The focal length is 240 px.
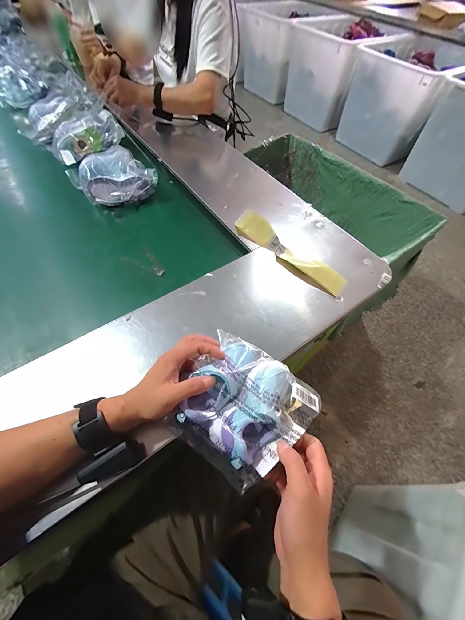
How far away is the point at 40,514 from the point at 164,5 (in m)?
1.526

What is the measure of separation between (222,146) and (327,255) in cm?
75.2

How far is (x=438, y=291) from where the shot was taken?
1.465m

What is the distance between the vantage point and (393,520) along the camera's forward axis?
61.1cm

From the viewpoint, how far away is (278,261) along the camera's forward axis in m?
0.566

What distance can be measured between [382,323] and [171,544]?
4.390ft

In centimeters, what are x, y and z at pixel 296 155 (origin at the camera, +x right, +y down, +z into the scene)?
(30.5, -73.1, 115.6)

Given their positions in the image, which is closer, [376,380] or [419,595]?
[419,595]

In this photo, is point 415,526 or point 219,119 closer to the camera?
point 415,526

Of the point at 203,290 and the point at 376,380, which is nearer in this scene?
the point at 203,290

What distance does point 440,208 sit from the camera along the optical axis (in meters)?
1.898

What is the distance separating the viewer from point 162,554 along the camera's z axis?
37.6 cm

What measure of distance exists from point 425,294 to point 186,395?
66.05 inches

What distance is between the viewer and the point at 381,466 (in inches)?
38.37

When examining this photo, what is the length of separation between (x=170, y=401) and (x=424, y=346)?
143.8 centimetres

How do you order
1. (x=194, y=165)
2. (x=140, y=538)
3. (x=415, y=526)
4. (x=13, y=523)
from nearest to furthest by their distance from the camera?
(x=13, y=523), (x=140, y=538), (x=415, y=526), (x=194, y=165)

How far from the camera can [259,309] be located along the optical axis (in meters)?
0.497

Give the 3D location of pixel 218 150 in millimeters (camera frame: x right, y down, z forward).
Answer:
(-59, -675, 1036)

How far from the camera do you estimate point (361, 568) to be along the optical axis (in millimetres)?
444

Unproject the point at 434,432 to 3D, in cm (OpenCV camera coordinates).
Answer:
(85.4, 51.8, 103.4)

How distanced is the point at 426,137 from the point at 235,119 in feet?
5.476

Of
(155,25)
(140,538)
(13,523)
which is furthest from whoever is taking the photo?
(155,25)

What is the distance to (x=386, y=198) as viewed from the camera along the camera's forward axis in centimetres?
95.2
